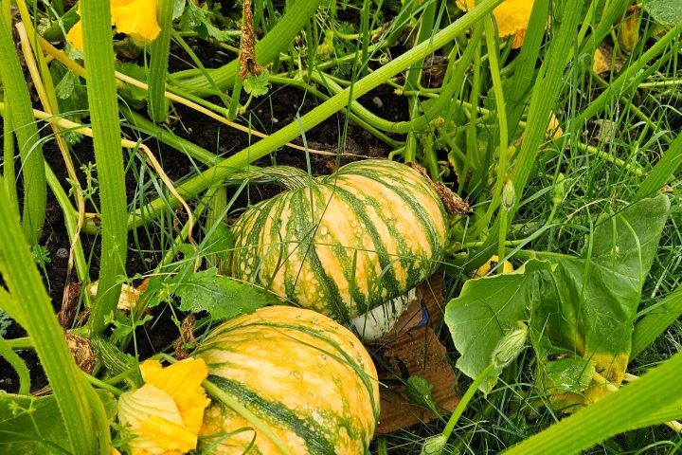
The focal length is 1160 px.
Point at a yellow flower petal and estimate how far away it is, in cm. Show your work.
Location: (181, 387)
Edge pixels: (152, 360), (203, 418)
Apparent span = √((203 - 152)² + (418 - 360)²) = 77 px
True span ≈ 6.8 cm
Distance = focal length × true span / apparent span = 1160 × 6.8 / 77 = 102.4 cm
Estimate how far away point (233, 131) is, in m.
1.490
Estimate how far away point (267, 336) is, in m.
1.126
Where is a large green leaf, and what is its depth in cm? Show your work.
Location: (566, 305)
Edge pixels: (462, 370), (669, 207)
Apparent span = √((669 - 462)² + (370 - 207)²) = 263 px
True span ≈ 27.4 cm
Distance = focal length × true span / apparent span = 1160 × 27.4 / 263 = 120.9 cm
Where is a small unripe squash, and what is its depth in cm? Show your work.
Location: (343, 239)
Edge pixels: (231, 262), (445, 216)
Apparent span = √((445 - 231)² + (262 - 216)²) = 219 px
True span ≈ 23.2 cm
Distance = focal length × true span / apparent span = 1160 × 23.2 / 219 = 122.9 cm
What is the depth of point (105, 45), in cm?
98.2
